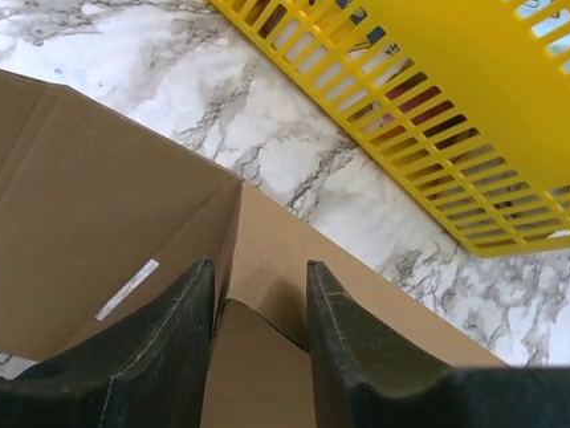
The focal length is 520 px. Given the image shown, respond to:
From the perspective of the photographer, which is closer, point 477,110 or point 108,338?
point 108,338

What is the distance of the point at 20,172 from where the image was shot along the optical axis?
18.3cm

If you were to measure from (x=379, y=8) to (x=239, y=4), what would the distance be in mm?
119

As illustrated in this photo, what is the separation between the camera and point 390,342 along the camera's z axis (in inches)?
3.42

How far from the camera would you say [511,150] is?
15.21 inches

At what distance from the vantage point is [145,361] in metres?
0.079

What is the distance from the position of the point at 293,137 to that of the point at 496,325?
27.5 cm

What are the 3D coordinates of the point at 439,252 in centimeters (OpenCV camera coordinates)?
(14.7, 3.6, 49.6)

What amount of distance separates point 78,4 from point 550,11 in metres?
0.305

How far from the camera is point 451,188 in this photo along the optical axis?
45.2cm

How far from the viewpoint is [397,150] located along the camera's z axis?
17.67 inches

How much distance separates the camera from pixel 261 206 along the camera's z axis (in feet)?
0.578

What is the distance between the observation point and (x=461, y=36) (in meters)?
0.335

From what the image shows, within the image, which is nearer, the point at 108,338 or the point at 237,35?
the point at 108,338

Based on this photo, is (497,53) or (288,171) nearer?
(497,53)

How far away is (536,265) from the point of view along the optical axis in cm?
58.3

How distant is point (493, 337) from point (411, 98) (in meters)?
0.253

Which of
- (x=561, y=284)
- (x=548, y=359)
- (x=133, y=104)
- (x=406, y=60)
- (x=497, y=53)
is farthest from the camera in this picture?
(x=561, y=284)

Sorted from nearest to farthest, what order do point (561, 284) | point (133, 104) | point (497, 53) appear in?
1. point (497, 53)
2. point (133, 104)
3. point (561, 284)

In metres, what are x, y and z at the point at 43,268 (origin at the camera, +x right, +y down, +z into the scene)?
(-0.104, 0.023, 0.221)

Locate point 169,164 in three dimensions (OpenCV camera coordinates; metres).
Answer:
(-0.041, -0.017, 0.184)

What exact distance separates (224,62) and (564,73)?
0.245 m

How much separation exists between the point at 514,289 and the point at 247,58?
362 millimetres
